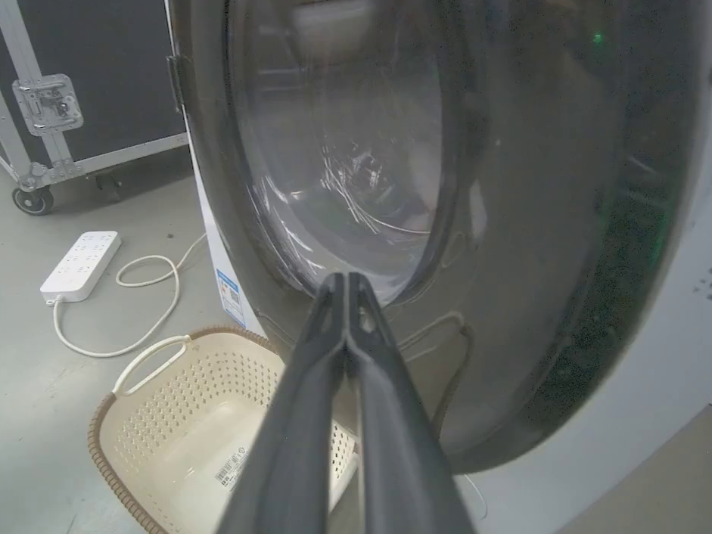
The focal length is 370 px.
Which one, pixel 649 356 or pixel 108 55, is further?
pixel 108 55

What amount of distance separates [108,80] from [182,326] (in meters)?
0.69

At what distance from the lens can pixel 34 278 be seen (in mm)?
815

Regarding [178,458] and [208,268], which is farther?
[208,268]

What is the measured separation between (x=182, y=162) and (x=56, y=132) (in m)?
0.52

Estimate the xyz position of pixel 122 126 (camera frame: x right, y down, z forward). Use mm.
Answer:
(-641, -385, 971)

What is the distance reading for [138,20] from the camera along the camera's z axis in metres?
0.89

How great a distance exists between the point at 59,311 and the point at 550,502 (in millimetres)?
907

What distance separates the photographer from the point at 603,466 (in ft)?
0.94

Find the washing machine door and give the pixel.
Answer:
(536, 221)

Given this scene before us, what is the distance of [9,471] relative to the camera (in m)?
0.49

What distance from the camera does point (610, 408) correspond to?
261 mm

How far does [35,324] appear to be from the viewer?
0.71 m

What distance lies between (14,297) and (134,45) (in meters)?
0.68

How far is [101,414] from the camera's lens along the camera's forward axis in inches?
16.56

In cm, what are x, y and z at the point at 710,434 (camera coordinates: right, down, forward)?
(59.6, 28.2, 61.8)

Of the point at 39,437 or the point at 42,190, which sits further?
the point at 42,190

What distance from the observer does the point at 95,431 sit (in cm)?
40.3
